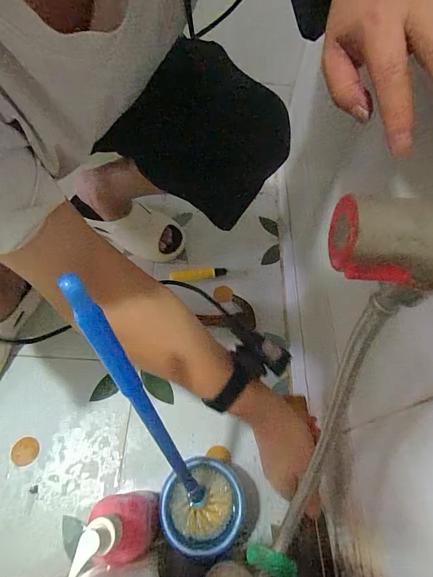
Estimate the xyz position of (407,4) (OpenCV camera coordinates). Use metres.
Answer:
(0.115, -0.172, 0.197)

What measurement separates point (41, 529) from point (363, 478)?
17.21 inches

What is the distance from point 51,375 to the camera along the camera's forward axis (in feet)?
1.837

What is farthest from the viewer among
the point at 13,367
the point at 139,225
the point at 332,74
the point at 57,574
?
the point at 139,225

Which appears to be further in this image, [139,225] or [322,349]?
[139,225]

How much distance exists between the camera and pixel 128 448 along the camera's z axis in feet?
1.670

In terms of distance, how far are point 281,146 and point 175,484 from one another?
0.459 metres

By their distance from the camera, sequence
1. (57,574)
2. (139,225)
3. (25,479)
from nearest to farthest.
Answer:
(57,574) < (25,479) < (139,225)

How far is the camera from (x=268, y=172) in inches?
17.86

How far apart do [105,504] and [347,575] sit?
26.4cm

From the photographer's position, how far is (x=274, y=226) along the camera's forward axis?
739mm

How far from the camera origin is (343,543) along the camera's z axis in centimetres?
34.7

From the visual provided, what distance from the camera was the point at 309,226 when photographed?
56.0 cm

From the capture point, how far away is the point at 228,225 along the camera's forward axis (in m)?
0.529

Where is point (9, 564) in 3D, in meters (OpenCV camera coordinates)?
(-0.275, 0.367, 0.434)

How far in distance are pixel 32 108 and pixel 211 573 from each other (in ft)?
1.578

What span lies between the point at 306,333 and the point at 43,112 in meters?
0.444

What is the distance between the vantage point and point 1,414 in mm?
530

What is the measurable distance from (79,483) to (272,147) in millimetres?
557

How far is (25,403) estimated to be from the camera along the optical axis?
53.9 cm

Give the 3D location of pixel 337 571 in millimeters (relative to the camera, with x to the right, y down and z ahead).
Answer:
(132, 310, 357)

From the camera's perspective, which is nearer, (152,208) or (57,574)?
(57,574)
